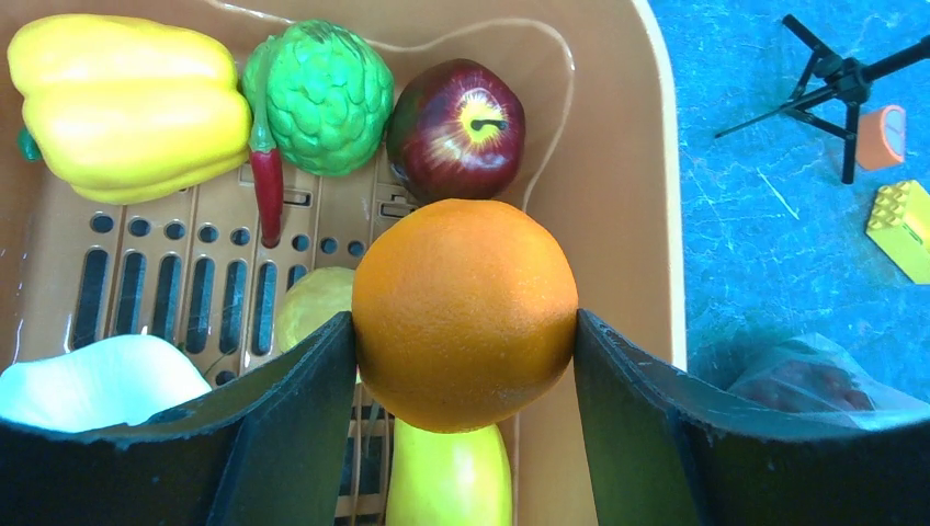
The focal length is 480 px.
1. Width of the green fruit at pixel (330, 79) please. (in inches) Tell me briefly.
About 2.4 inches, judging by the image.
